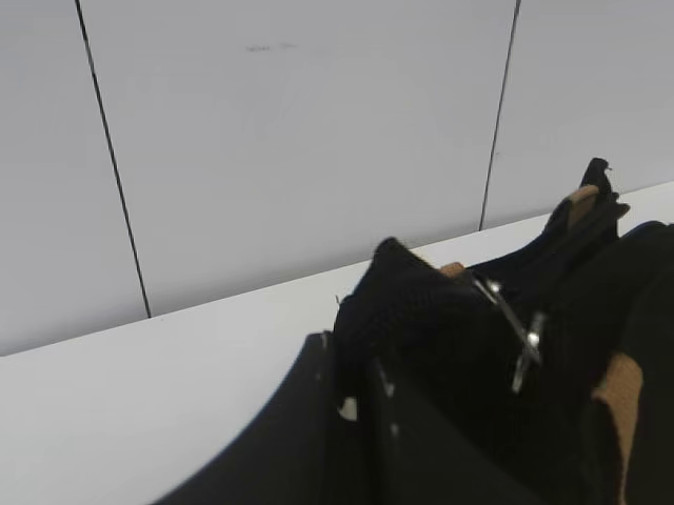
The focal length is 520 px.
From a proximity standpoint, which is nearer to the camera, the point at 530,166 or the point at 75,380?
the point at 75,380

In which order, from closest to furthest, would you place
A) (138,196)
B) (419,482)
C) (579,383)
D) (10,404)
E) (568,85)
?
(419,482) → (579,383) → (10,404) → (138,196) → (568,85)

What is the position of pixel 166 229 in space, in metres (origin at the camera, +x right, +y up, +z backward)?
(-0.154, 0.005, -0.469)

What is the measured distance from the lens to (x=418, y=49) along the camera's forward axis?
1.634ft

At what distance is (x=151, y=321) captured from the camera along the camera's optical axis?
1.518 feet

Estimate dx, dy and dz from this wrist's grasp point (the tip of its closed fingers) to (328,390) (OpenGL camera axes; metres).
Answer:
(-0.004, 0.004, 0.029)

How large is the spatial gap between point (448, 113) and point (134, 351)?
14.98 inches

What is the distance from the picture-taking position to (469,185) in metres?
0.607

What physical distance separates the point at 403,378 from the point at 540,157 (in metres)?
0.598

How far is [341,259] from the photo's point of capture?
0.573m

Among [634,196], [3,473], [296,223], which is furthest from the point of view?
[634,196]

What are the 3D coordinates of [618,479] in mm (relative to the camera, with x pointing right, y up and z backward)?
(85, -73, -157)

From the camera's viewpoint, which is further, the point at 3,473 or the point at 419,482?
the point at 3,473

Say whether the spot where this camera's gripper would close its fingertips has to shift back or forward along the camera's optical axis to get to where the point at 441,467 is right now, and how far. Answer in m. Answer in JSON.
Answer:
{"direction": "back", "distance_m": 0.051}

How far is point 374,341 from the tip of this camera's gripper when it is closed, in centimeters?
1.6

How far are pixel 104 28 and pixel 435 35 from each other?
29.2 centimetres

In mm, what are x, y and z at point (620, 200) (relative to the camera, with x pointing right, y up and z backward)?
(382, 47, -703)

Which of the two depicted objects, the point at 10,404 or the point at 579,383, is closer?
the point at 579,383

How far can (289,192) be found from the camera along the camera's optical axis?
0.507 metres

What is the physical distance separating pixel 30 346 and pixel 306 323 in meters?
0.240

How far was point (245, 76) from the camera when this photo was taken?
1.439ft

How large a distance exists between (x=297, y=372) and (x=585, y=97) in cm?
62.8

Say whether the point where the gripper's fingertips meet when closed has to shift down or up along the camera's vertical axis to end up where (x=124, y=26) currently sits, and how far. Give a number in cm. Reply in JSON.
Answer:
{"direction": "up", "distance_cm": 18.5}

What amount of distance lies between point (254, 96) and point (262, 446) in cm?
40.9

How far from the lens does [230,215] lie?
1.610 feet

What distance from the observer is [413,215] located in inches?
23.28

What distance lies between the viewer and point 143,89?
40.9cm
